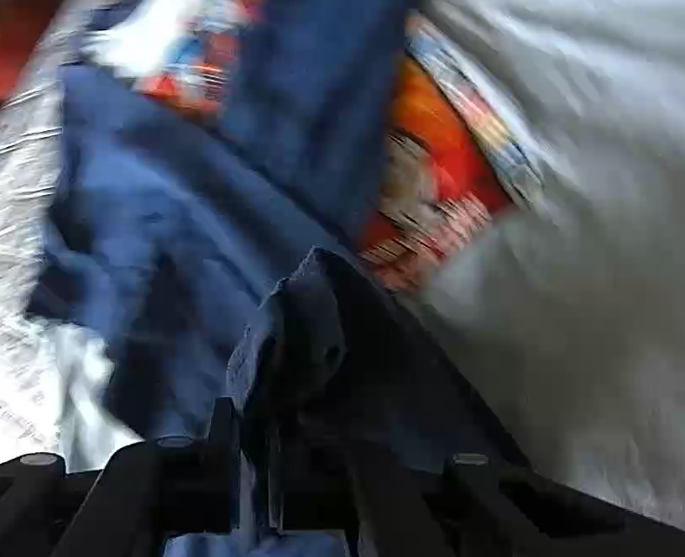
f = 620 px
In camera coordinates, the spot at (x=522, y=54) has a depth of 21.4 cm.
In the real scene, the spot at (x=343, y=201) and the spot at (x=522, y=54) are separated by 8.7 cm, point to point.
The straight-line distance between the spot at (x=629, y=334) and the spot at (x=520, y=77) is 9.8 cm.
